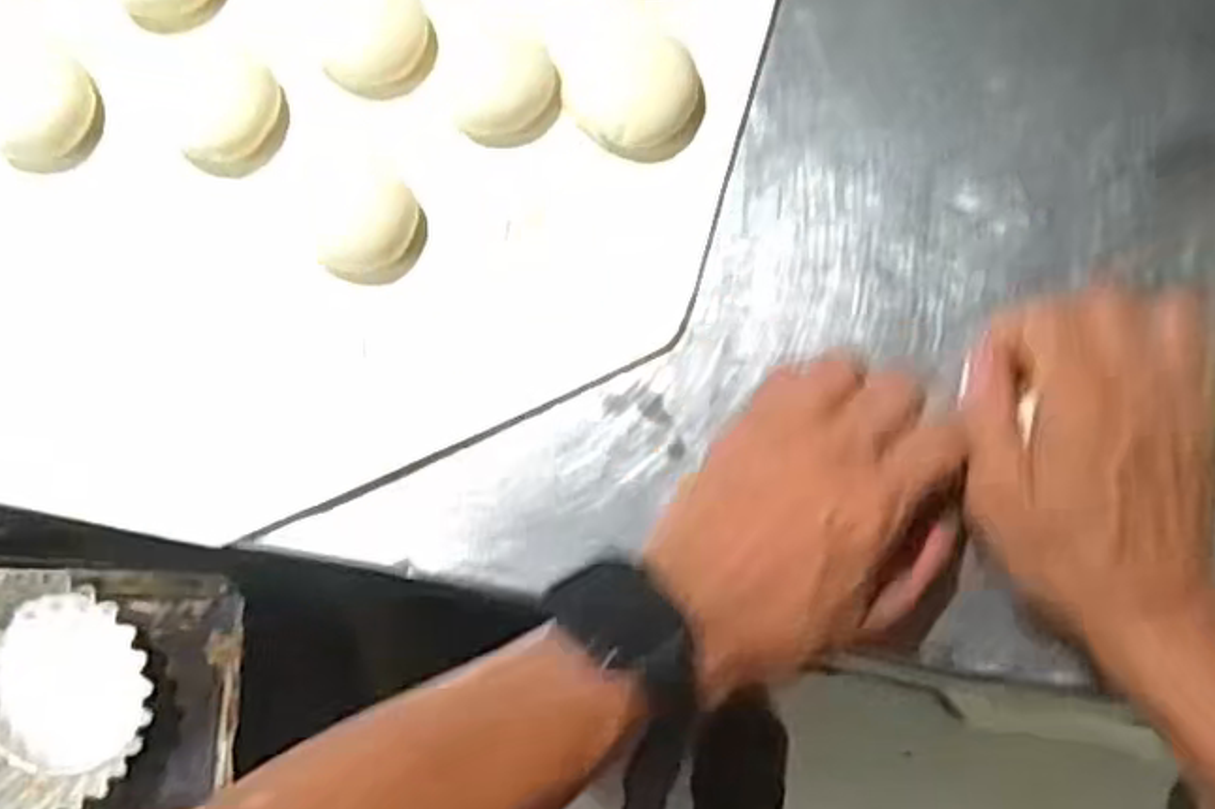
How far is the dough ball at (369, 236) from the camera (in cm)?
44.0
